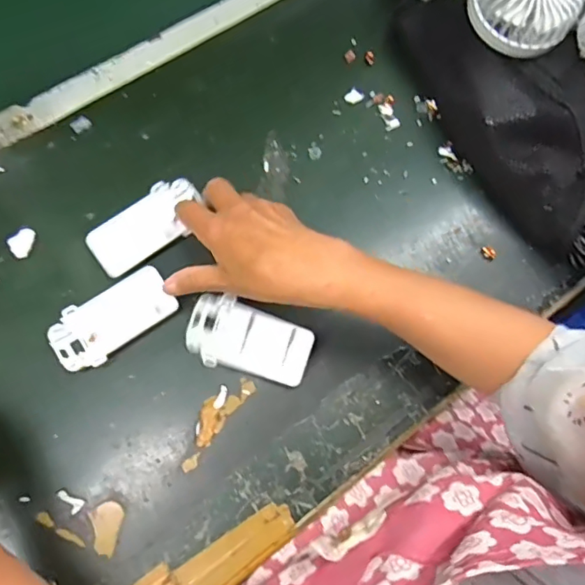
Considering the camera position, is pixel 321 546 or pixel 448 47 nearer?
pixel 321 546

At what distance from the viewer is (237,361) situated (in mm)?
408

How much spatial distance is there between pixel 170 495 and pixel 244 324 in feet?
0.44

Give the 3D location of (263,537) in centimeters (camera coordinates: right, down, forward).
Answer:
(-2.1, 17.7, 38.7)

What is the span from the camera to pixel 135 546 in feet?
1.24

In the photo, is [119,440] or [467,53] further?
[467,53]

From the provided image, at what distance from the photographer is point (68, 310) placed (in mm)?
409

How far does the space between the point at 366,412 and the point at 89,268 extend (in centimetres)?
25.3

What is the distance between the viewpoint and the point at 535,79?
442mm

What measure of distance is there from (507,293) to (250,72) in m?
0.31

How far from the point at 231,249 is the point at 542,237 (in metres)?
0.27

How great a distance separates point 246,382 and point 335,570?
0.489 ft

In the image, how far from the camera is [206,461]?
39.8 cm

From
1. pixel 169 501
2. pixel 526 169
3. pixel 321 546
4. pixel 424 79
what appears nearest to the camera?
pixel 321 546

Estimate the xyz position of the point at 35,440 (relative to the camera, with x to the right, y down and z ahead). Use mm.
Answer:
(-191, 109, 395)

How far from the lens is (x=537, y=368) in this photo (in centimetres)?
34.2

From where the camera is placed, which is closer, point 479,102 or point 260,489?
point 260,489

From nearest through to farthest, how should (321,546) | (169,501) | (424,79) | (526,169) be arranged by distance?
(321,546) < (169,501) < (526,169) < (424,79)

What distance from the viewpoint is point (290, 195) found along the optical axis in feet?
1.52

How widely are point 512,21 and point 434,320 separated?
0.26 meters

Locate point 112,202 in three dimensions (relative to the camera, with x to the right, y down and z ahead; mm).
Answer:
(-155, -78, 452)

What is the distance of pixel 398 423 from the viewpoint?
416 mm

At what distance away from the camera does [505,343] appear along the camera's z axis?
357 mm
